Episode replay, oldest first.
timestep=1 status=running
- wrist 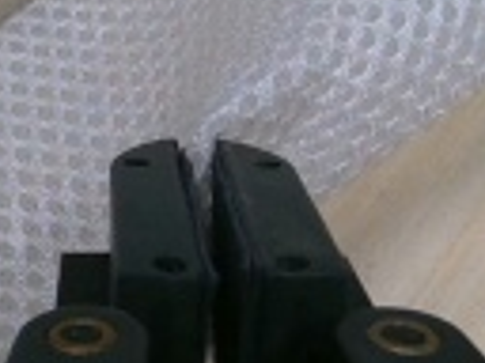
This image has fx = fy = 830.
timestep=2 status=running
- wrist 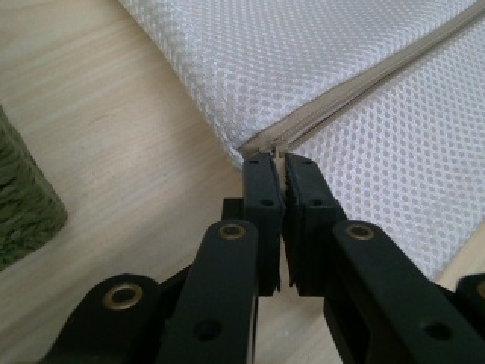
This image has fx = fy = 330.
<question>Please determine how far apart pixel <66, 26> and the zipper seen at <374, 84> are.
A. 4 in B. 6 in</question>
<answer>B. 6 in</answer>
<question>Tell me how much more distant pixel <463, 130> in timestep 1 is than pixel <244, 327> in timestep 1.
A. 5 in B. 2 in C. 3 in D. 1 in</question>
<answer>B. 2 in</answer>
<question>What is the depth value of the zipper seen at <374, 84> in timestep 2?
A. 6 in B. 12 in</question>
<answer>A. 6 in</answer>
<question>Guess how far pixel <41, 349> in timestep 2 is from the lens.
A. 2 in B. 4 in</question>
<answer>B. 4 in</answer>
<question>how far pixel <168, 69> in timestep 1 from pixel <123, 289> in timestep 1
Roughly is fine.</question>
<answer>2 in.</answer>
